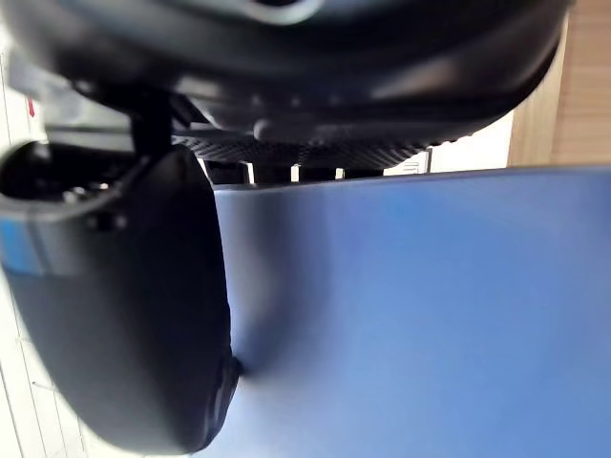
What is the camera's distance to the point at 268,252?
83 millimetres

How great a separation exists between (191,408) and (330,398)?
1.91 inches

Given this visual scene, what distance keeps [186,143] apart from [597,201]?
0.101 metres

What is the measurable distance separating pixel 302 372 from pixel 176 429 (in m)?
0.040

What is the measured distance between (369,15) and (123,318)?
5.9 centimetres

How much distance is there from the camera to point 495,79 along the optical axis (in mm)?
59

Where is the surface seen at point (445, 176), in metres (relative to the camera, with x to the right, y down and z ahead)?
(0.036, -0.015, 0.077)

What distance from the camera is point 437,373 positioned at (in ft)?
0.291

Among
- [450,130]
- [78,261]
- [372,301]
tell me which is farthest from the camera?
[372,301]

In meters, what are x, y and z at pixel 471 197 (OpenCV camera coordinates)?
(0.042, -0.009, 0.077)

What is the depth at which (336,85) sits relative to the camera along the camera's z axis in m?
0.055

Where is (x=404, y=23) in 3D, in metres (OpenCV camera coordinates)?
(0.013, -0.029, 0.041)

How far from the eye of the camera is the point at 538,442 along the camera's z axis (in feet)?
0.309

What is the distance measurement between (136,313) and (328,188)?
53 millimetres

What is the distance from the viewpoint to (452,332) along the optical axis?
8.4cm

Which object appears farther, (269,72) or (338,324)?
(338,324)

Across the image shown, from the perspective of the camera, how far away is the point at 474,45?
47 millimetres

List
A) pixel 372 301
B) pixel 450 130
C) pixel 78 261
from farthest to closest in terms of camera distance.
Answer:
pixel 372 301
pixel 450 130
pixel 78 261

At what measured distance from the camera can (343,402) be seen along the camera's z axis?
0.324 ft

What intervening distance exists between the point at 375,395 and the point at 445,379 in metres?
0.023

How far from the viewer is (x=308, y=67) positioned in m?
0.049

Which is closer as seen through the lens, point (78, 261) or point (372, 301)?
point (78, 261)

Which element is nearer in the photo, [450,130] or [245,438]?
[450,130]
